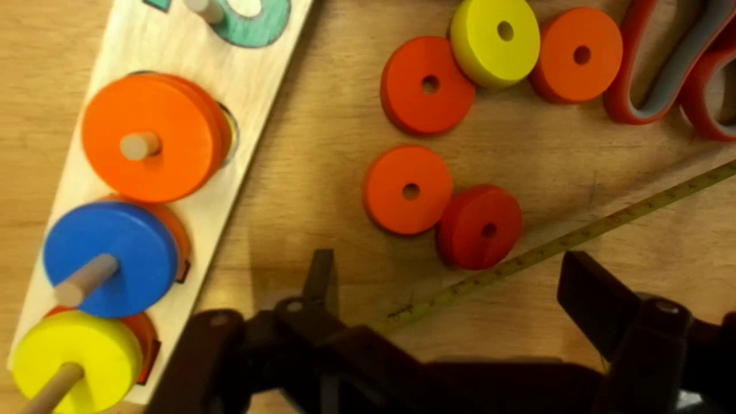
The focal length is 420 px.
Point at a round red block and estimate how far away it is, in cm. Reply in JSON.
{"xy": [475, 248], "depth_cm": 17.1}
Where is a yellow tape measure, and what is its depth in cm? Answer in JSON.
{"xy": [614, 218], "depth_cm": 18.4}
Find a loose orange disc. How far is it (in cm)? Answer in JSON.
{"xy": [575, 77], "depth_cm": 16.8}
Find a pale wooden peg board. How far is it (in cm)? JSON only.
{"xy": [215, 195], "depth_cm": 14.7}
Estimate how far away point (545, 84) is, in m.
0.17
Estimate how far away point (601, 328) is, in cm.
13.3
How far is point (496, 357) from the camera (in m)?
0.20
